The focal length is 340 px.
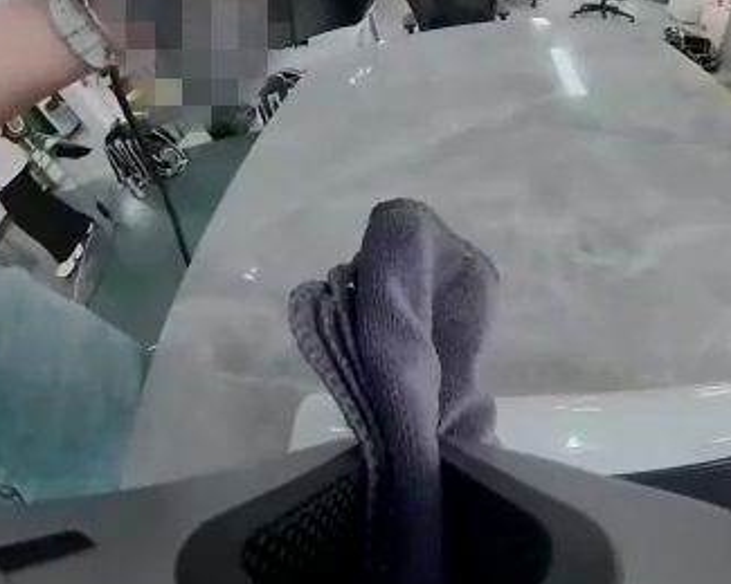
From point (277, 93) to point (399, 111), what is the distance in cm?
143.1

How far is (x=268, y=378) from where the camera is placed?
0.250 meters

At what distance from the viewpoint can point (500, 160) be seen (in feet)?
0.967

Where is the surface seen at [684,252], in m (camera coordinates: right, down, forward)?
(0.238, -0.028, 0.191)

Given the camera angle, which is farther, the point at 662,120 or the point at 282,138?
the point at 282,138

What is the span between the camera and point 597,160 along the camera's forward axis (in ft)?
0.855

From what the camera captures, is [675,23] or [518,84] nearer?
[518,84]

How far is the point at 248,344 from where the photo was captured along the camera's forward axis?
0.271 m

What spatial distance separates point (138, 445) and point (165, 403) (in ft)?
0.145

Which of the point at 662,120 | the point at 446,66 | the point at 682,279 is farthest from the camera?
the point at 446,66

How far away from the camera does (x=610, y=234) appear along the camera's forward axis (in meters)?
0.220

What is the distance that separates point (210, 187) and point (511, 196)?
2.059 metres

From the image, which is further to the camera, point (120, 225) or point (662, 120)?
point (120, 225)

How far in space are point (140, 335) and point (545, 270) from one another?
193.2 centimetres

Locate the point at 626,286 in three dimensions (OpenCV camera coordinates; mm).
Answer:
(180, -2, 197)

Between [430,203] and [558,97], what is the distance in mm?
225

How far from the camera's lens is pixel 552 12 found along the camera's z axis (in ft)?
8.687

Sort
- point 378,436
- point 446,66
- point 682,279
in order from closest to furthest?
point 378,436, point 682,279, point 446,66

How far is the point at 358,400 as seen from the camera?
0.309ft

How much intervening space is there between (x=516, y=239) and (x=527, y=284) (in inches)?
1.66

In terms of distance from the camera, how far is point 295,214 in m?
0.340

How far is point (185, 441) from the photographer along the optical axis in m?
0.242

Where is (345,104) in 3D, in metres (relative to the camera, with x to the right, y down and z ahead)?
(-0.033, -0.263, 0.443)
